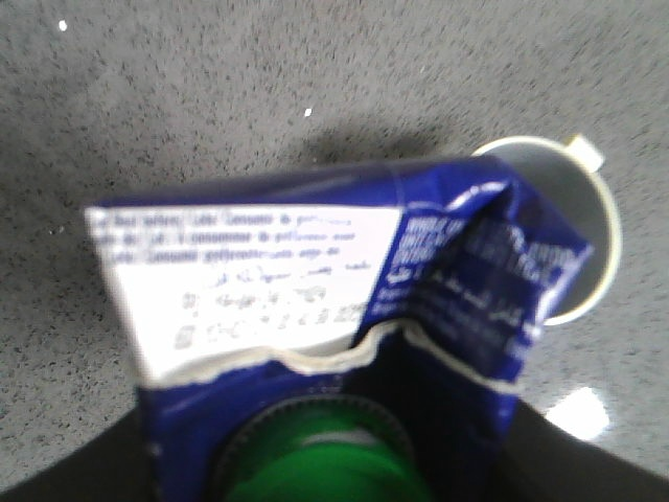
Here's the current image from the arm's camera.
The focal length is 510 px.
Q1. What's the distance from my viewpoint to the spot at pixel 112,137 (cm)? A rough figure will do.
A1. It's roughly 30 centimetres from the lens.

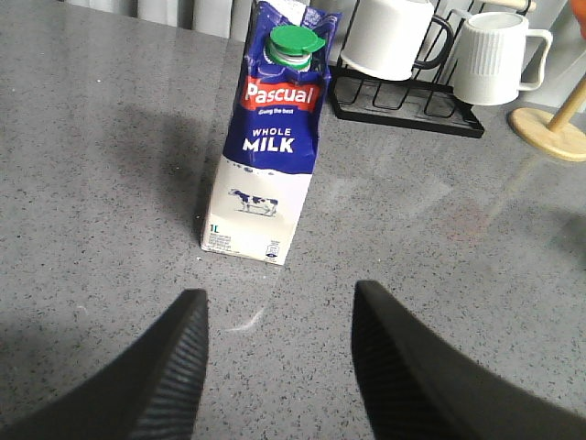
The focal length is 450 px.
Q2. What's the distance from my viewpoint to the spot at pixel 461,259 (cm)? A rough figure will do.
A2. It's roughly 46 centimetres from the lens.

